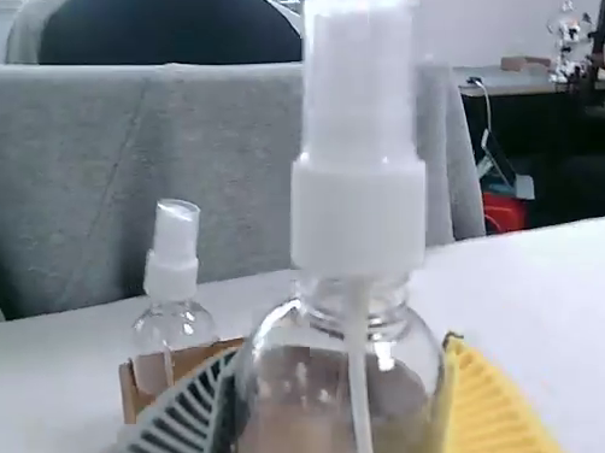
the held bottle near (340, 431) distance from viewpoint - 10cm
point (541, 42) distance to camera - 260cm
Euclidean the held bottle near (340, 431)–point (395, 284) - 3cm
